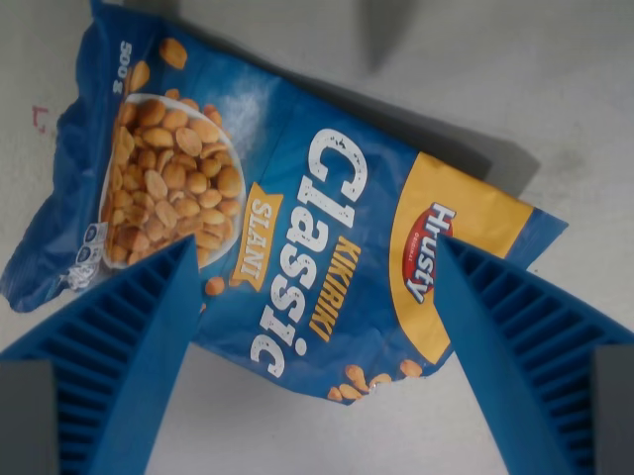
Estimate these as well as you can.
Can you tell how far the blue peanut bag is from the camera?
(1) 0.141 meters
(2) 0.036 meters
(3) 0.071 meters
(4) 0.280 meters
(4) 0.280 meters
